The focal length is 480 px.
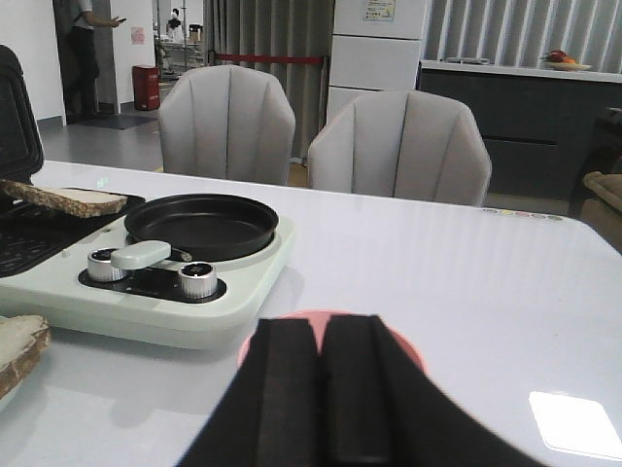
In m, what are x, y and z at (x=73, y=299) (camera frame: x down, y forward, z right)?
(0.063, 0.396, -0.193)

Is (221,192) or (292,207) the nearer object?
(292,207)

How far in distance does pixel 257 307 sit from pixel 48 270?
19.0cm

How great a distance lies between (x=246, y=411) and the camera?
77mm

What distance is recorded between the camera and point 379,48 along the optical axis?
3.088 metres

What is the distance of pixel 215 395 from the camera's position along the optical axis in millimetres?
381

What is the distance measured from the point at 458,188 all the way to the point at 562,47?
9.601ft

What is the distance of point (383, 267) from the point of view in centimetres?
62.2

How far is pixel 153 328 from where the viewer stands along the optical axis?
1.276 feet

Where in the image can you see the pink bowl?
[406,346]

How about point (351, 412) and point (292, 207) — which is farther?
point (292, 207)

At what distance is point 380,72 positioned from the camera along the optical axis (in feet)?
10.286

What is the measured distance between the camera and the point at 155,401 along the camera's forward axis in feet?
1.222

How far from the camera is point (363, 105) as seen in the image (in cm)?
133.5

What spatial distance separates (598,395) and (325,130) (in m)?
0.998

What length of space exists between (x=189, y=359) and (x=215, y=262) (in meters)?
0.093

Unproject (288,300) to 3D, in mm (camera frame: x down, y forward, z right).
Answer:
(85, 525, -22)

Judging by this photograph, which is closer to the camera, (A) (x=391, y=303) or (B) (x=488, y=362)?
(B) (x=488, y=362)
